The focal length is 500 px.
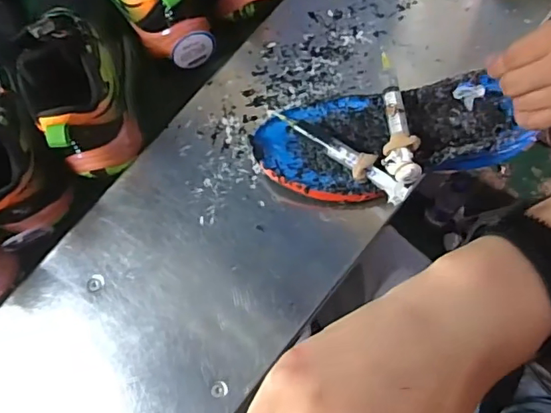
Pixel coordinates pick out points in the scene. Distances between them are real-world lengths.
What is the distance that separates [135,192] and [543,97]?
0.370m

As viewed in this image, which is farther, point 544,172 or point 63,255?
point 544,172

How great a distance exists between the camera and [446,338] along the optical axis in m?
0.179

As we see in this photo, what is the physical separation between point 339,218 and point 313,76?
0.155 meters

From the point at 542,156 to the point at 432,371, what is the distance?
123.5cm

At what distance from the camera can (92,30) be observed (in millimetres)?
523

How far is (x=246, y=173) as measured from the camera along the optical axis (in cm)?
50.2

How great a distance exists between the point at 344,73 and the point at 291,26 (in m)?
0.079

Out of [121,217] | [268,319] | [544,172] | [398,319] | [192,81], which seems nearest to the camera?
[398,319]

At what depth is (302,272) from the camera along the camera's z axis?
18.24 inches

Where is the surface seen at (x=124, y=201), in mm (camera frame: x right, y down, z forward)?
(-146, -4, 504)

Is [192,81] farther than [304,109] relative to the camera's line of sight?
Yes

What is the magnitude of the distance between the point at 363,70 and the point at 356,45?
3.1 cm

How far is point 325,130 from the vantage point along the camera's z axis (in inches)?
19.20

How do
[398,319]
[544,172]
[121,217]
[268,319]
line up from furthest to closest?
[544,172] > [121,217] > [268,319] > [398,319]

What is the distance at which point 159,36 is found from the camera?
55.0 cm

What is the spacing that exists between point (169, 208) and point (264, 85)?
0.159 metres

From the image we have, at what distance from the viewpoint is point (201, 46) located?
0.554 metres

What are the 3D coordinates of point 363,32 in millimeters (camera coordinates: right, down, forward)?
(94, -183, 540)

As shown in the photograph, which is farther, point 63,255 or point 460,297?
point 63,255

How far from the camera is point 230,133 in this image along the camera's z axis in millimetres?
518

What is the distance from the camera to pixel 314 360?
17.7 cm

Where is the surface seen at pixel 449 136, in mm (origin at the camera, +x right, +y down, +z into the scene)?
(162, -65, 461)
